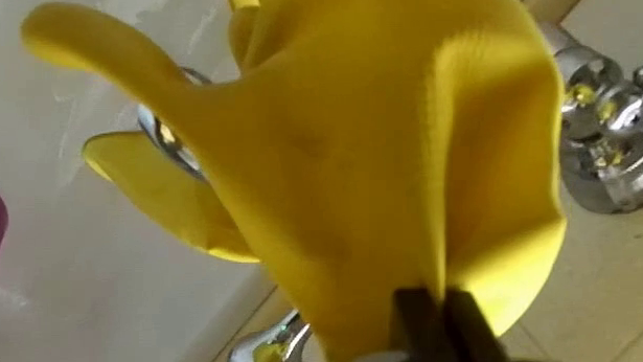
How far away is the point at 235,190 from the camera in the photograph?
0.590 ft

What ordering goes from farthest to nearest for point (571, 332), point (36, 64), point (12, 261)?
point (12, 261) > point (36, 64) > point (571, 332)

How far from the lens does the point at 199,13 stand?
60.4 cm

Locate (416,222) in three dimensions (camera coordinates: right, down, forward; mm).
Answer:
(20, 9, 167)

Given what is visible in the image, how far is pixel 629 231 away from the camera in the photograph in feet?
1.246

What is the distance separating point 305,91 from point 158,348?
0.437 meters

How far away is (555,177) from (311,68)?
62mm

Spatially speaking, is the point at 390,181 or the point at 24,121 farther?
the point at 24,121

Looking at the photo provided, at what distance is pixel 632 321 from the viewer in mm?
355

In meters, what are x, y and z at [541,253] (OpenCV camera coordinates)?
(0.049, 0.016, 0.172)

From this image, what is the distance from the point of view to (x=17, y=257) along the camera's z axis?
2.125 ft

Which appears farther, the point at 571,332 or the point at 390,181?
the point at 571,332

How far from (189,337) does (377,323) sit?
430mm

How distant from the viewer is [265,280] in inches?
21.91

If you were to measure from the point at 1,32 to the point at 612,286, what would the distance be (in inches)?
17.82

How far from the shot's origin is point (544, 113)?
176 millimetres

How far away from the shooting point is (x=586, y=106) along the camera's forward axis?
1.057 ft

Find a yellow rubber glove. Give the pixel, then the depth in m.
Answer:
[348, 130], 0.178 m
